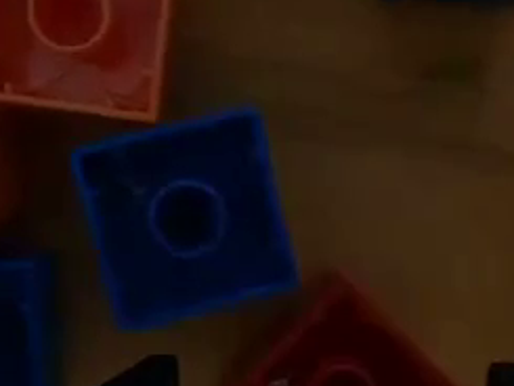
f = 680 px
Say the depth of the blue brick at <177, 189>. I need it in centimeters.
11.1 cm.
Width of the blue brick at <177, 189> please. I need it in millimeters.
30 mm.
